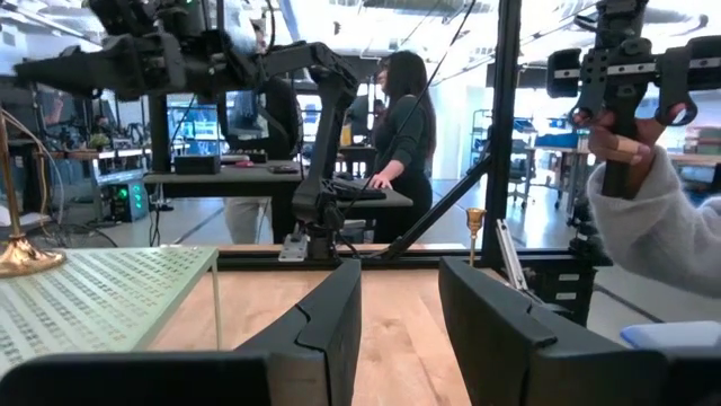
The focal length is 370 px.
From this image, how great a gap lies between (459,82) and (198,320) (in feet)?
14.06

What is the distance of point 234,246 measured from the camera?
2.779 feet

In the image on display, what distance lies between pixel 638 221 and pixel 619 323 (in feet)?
7.80

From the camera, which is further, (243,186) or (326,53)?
(243,186)

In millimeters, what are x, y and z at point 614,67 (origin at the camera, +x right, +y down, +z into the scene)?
(234, -130, 337)

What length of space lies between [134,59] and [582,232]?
87.7 centimetres

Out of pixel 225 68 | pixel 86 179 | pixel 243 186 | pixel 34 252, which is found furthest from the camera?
pixel 86 179

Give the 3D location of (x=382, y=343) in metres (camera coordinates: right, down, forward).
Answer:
(0.025, 0.179, 0.478)

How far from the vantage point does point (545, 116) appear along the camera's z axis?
4.46 meters

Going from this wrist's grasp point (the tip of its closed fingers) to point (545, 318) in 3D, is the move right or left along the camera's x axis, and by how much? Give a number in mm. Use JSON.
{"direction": "right", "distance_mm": 24}

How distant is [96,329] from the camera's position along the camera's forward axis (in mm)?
236

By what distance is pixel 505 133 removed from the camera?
70.5cm

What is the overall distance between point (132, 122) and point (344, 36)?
2.99m

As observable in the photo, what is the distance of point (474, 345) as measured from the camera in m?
0.08

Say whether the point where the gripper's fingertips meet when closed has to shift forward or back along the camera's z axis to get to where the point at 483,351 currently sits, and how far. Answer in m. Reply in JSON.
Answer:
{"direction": "back", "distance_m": 0.034}

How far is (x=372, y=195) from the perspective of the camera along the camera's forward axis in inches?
44.94

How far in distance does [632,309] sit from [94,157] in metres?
5.18

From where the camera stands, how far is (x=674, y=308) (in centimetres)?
247.4

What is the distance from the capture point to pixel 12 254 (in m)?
0.34

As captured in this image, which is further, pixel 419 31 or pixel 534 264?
pixel 419 31

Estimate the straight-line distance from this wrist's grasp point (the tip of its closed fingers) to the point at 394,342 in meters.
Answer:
0.41

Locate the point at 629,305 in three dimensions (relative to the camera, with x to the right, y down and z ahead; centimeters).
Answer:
(185.0, 68.4, 251.2)

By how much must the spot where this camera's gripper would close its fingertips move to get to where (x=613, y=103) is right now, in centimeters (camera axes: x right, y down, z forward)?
(23.0, -11.8, 23.7)

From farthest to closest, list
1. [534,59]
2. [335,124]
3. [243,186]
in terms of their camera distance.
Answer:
1. [534,59]
2. [243,186]
3. [335,124]

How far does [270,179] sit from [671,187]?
2.919 ft

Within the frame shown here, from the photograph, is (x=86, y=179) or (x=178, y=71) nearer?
(x=178, y=71)

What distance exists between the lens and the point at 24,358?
0.679ft
